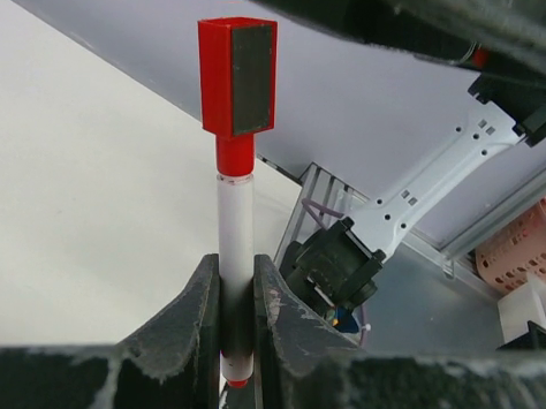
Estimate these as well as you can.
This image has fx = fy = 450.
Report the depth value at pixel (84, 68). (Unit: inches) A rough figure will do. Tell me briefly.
The distance between the lens and pixel (84, 68) is 27 in.
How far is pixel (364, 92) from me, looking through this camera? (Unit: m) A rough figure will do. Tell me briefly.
The range from the camera to pixel (364, 92) is 0.72 m.
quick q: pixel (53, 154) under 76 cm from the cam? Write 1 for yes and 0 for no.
1
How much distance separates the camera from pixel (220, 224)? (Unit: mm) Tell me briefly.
Pixel (220, 224) sits 109 mm from the camera.
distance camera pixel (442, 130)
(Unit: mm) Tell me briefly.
The distance between the lens and pixel (442, 130) is 721 mm.
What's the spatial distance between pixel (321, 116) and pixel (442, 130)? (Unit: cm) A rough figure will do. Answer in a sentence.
In the real scene, pixel (321, 116) and pixel (442, 130) are separated by 19 cm, point to point.
